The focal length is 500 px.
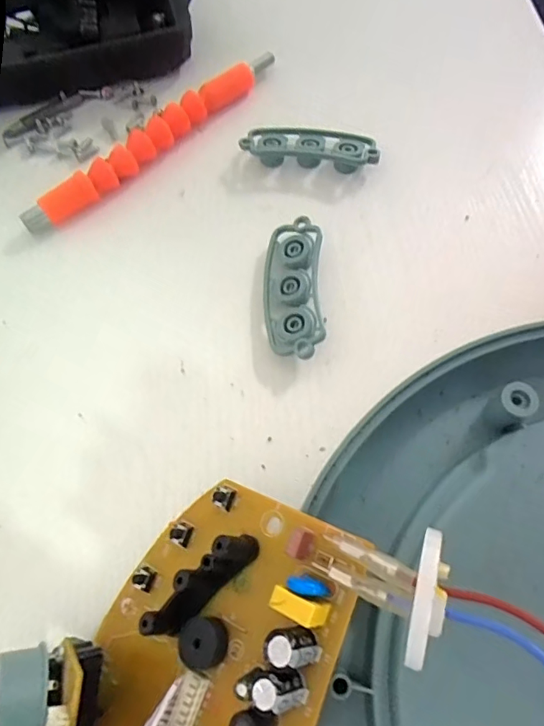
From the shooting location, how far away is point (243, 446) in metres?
0.208

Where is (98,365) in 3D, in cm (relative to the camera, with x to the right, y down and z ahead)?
(-7.8, 0.1, 22.3)

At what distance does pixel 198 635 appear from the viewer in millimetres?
150

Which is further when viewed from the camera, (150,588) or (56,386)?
(56,386)

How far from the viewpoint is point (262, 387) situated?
0.717 ft

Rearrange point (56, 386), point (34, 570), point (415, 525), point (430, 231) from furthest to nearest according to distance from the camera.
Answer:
point (430, 231), point (56, 386), point (34, 570), point (415, 525)

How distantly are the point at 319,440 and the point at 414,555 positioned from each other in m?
0.061

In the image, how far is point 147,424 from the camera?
0.213 metres

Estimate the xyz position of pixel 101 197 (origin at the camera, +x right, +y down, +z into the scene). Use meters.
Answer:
(-0.088, -0.085, 0.256)

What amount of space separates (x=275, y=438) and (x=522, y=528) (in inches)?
3.76

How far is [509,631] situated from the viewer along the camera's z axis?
4.63 inches

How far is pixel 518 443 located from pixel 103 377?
168 mm

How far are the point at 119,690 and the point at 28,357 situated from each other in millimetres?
140

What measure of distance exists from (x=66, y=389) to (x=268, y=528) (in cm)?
11.6

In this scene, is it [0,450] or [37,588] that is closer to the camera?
[37,588]

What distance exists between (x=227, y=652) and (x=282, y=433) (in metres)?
0.085

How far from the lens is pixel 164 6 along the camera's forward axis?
11.65 inches

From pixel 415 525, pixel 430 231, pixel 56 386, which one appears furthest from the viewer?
pixel 430 231

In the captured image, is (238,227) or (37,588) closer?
(37,588)

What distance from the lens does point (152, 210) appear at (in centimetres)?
25.9

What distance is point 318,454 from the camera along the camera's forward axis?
206mm

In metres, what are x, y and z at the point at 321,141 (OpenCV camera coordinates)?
(0.026, -0.118, 0.264)

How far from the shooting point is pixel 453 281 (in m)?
0.240
